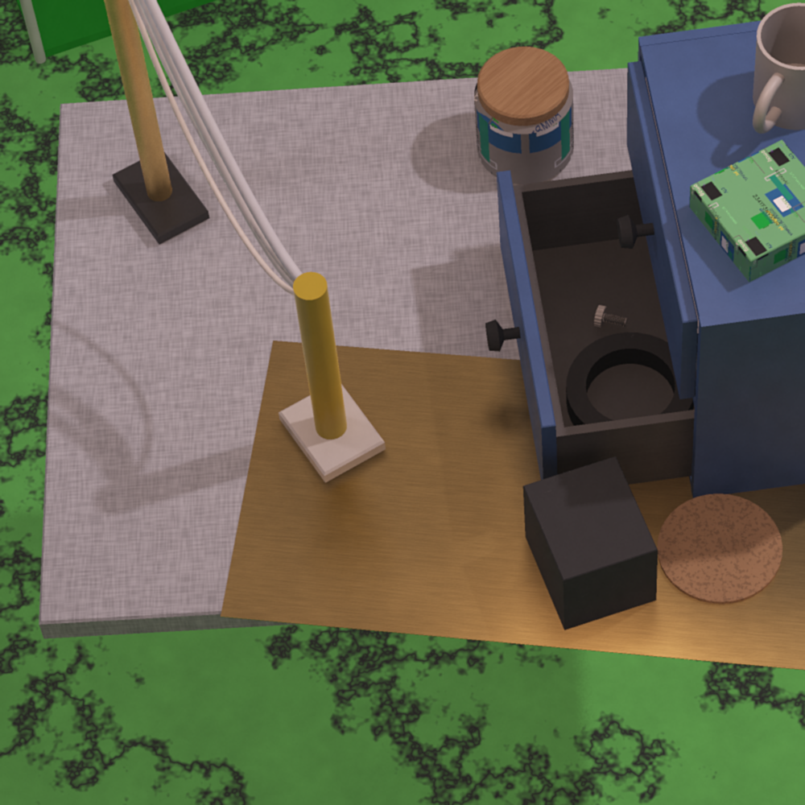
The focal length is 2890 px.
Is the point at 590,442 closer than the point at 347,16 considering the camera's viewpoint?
Yes

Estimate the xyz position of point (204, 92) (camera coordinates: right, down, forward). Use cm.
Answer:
(-25.8, -40.5, 377.3)

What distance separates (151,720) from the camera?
328.1 cm

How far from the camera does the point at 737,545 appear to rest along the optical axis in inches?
94.82

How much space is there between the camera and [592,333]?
8.274 ft

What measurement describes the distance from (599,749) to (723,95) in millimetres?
1090

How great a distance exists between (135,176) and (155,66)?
0.844 ft

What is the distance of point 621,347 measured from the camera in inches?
97.77

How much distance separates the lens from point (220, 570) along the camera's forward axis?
2.43 metres

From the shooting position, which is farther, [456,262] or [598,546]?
[456,262]

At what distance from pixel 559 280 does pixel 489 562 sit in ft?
0.94

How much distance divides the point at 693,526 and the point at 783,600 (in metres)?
0.10

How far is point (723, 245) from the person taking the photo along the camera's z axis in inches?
88.82

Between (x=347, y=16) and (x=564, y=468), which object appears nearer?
(x=564, y=468)

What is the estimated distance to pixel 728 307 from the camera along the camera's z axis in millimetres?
2232

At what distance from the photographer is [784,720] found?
3234mm

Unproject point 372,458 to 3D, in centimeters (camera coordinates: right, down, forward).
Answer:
(-2.6, 4.8, 248.1)
